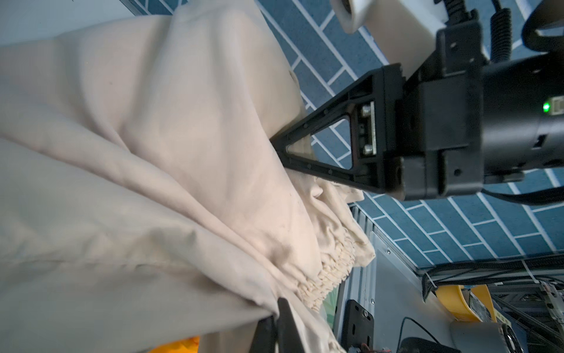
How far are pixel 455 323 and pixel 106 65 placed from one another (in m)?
0.825

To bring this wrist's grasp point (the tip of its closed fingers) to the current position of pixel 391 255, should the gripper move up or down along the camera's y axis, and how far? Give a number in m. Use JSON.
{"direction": "down", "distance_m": 0.098}

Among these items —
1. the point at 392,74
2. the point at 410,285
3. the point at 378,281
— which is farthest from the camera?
the point at 410,285

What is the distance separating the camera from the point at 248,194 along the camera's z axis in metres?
0.126

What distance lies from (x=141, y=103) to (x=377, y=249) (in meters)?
0.508

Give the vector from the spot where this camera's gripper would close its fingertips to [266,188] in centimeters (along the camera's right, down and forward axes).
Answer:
(-0.5, -5.3, 3.3)

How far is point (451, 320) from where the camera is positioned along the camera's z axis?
0.559 metres

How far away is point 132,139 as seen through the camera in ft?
0.402

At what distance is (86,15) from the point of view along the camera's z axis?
272 millimetres

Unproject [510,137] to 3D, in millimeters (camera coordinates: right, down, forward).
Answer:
(109, -24, 92)

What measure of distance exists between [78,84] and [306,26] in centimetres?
28.9

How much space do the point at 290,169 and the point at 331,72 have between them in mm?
245

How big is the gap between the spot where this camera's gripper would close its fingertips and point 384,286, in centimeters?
44.7

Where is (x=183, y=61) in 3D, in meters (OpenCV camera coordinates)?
(-0.061, -0.081, 0.132)

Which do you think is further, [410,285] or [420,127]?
[410,285]

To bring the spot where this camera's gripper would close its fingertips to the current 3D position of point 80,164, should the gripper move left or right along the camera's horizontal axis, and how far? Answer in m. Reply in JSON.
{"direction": "left", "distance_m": 0.105}

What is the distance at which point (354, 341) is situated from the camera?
0.325 meters

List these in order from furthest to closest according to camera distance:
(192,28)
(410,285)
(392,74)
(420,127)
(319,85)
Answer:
(410,285) > (319,85) > (192,28) > (392,74) > (420,127)

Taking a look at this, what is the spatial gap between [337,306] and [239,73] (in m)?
0.364

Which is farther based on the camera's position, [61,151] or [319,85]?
[319,85]

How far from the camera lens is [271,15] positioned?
29.7cm

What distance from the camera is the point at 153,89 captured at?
0.127 meters

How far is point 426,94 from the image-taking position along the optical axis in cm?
9.3

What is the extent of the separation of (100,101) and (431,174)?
0.638ft

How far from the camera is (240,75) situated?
0.133 metres

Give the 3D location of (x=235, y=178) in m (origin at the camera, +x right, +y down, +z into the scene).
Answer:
(-0.025, -0.008, 0.126)

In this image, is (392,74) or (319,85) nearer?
(392,74)
